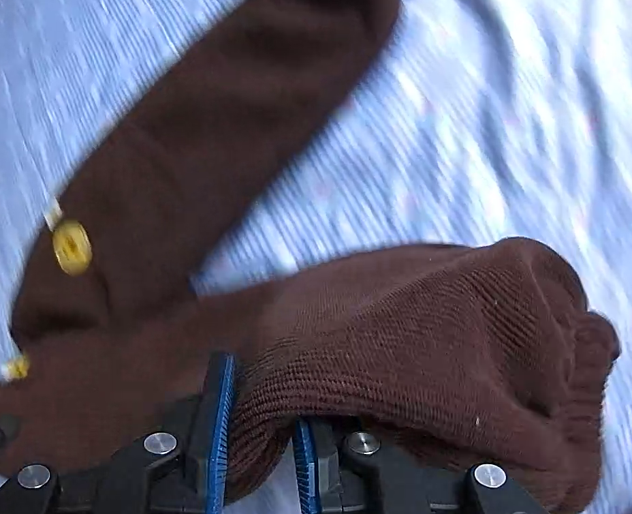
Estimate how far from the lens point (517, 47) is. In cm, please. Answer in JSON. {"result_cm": 27.0}
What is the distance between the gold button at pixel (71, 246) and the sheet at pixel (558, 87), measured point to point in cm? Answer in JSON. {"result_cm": 43.4}
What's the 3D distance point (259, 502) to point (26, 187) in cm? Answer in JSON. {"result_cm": 44.6}
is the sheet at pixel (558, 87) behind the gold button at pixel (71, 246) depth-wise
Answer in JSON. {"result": false}
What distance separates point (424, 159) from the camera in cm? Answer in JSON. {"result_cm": 29.4}
